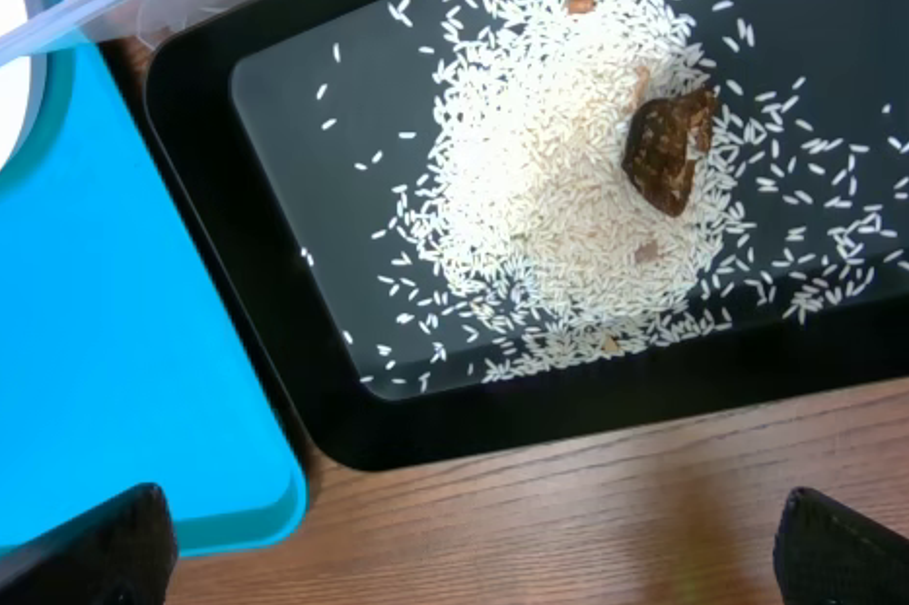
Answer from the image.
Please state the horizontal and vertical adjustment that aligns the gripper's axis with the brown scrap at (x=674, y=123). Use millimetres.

Right 67 mm, up 34 mm

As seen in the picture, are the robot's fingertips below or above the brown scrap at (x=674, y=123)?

Below

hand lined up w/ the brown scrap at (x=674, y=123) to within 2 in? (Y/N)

N

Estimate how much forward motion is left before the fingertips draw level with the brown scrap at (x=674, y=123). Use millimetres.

Approximately 143 mm

